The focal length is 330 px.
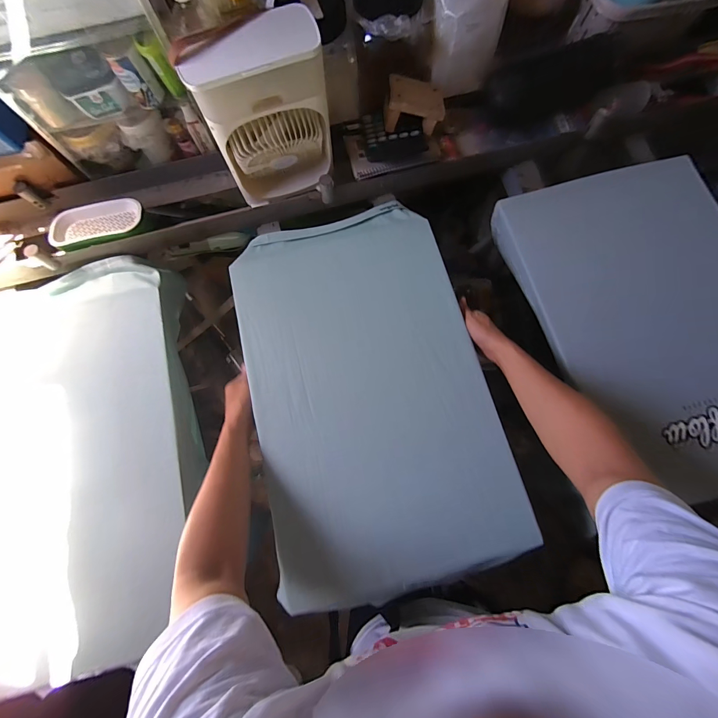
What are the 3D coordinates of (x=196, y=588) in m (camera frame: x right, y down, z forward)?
(-0.187, 0.263, 0.375)

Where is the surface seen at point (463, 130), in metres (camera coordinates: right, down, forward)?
(0.222, -0.484, 0.692)

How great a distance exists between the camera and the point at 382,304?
61.5 centimetres

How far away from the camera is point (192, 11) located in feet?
1.710

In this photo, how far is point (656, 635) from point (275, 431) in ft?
1.607

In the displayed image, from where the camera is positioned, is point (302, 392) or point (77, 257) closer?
point (302, 392)

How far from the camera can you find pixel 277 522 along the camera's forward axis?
53.5 cm

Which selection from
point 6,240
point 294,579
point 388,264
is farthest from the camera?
point 6,240

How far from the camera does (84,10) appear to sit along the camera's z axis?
1.479 feet

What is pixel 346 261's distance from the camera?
0.649 metres

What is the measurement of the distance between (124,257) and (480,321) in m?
0.715

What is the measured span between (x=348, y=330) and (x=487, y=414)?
11.15 inches

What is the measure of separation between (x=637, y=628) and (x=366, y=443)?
388mm

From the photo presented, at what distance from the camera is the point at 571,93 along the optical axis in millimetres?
722

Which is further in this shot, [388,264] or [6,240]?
[6,240]

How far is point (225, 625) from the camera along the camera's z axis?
307 millimetres

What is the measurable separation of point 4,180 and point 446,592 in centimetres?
122.5

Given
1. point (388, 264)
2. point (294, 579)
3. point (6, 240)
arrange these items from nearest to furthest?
point (294, 579), point (388, 264), point (6, 240)

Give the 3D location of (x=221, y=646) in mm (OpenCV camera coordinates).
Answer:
(-120, 249, 283)

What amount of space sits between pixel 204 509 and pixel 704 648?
0.494 meters

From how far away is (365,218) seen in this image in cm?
68.3

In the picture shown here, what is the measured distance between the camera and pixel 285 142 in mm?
567

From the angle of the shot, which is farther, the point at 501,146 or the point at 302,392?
the point at 501,146
